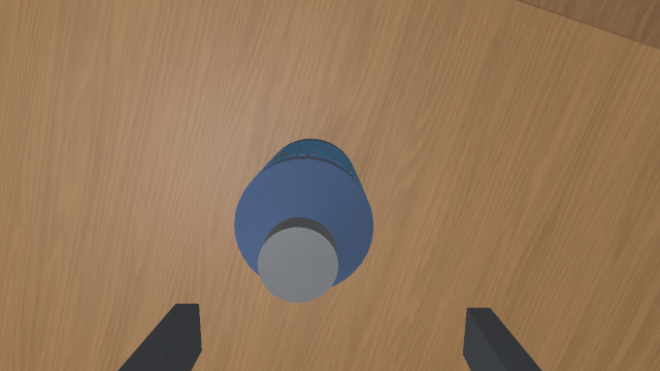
Question: Report the depth value at the point at (27, 267). In mm, please.
Answer: 308

Question: Measure the point at (586, 88) to the bottle near (301, 239), straight line. In mm, please.
Answer: 253

Question: Work out how far the point at (153, 66) is from the point at (264, 120). In mm, please.
Answer: 84

Question: Any idea how far the point at (266, 328) is from the point at (205, 71), in mm?
Answer: 201

